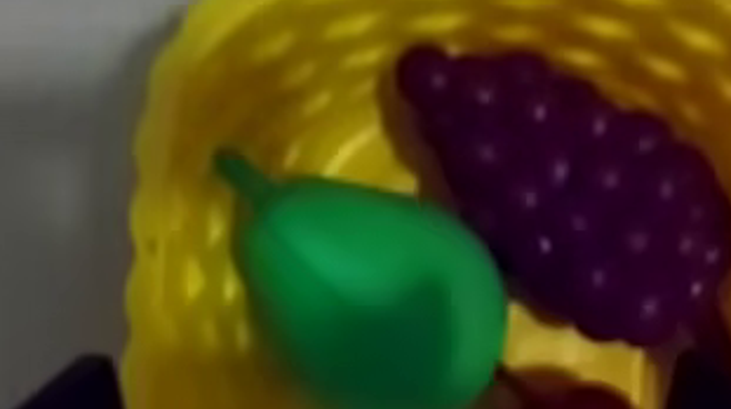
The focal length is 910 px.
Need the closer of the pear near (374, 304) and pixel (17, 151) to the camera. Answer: the pear near (374, 304)
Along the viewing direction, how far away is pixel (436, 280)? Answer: 24.2 cm
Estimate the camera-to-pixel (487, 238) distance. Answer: 28.4 cm
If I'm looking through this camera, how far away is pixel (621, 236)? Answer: 27.4 cm
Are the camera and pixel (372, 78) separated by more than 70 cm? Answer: no
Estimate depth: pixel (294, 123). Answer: 28.6 cm
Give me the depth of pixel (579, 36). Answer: 27.2 cm
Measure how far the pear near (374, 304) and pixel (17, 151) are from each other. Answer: 17.7 cm
